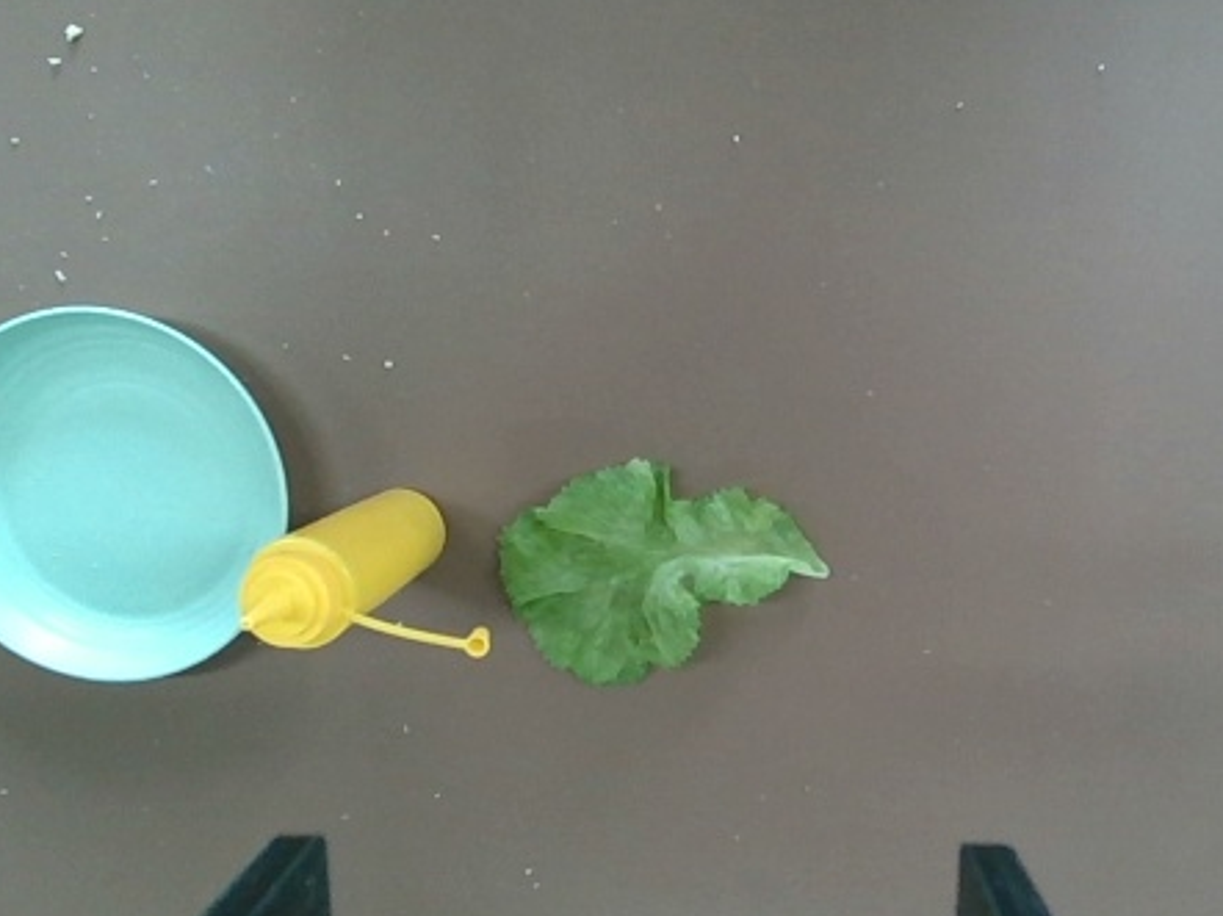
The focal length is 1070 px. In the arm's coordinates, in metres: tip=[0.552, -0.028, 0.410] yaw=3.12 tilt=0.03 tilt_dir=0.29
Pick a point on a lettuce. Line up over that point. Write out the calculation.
Lettuce: pixel (615, 568)
Spot straight below the gripper: (719, 495)
Error right in the picture ~ -0.055 m
Error up in the picture ~ -0.038 m
Picture right, in the arm's axes = (cos(yaw), sin(yaw)) = (cos(3.12), sin(3.12)) = (-1.000, 0.022)
Picture up, in the arm's axes = (-sin(yaw), cos(yaw)) = (-0.022, -1.000)
Move = error right * picture right + error up * picture up = -0.055 * (-1.000, 0.022) + (-0.038) * (-0.022, -1.000) = (0.056, 0.037) m
New position = tip + move = (0.552, -0.028) + (0.056, 0.037) = (0.608, 0.009) m
Distance to move = sqrt(0.056**2 + 0.037**2) = 0.067 m
Lined up before moving (within 0.02 m)? 0.067 >= 0.02, so no
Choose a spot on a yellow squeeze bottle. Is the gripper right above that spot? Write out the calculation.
Yellow squeeze bottle: pixel (314, 585)
Spot straight below the gripper: (719, 495)
Error right in the picture ~ -0.159 m
Error up in the picture ~ -0.014 m
Picture right, in the arm's axes = (cos(yaw), sin(yaw)) = (cos(3.12), sin(3.12)) = (-1.000, 0.022)
Picture up, in the arm's axes = (-sin(yaw), cos(yaw)) = (-0.022, -1.000)
Move = error right * picture right + error up * picture up = -0.159 * (-1.000, 0.022) + (-0.014) * (-0.022, -1.000) = (0.159, 0.011) m
New position = tip + move = (0.552, -0.028) + (0.159, 0.011) = (0.711, -0.017) m
Distance to move = sqrt(0.159**2 + 0.011**2) = 0.159 m
Lined up (within 0.02 m)? 0.159 >= 0.02, so no
